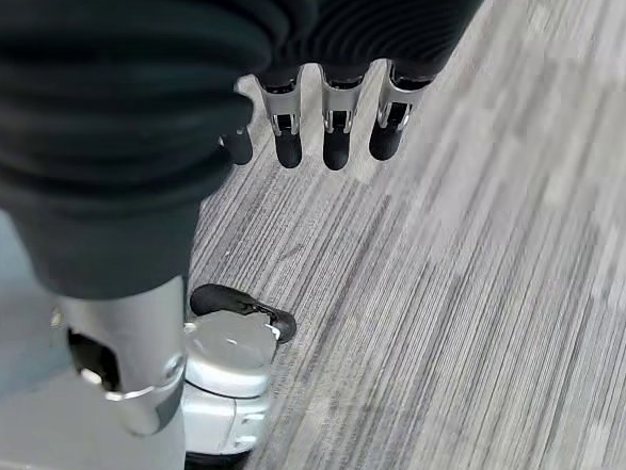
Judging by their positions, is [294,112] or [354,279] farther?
[354,279]

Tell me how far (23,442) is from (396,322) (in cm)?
50.1

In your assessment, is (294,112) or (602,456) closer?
(294,112)

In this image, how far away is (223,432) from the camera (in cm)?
25.8

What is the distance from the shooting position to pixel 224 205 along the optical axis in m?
0.59

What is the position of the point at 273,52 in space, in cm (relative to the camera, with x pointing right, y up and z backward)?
(-0.9, 4.3, -7.9)

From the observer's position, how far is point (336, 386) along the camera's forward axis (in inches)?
21.64

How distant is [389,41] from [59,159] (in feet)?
0.28

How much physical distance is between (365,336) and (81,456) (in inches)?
17.21

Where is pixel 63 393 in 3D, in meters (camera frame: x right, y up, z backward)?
(-0.162, -0.103, -0.212)

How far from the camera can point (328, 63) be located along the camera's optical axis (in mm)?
103

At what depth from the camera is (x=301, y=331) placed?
22.16 inches

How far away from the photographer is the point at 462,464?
0.54 meters

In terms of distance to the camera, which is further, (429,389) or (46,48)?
(429,389)

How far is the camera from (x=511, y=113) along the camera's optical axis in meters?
0.68

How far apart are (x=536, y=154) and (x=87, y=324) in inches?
30.95

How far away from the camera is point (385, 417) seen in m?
0.55

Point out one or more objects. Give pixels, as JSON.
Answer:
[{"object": "floor", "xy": [493, 270]}]
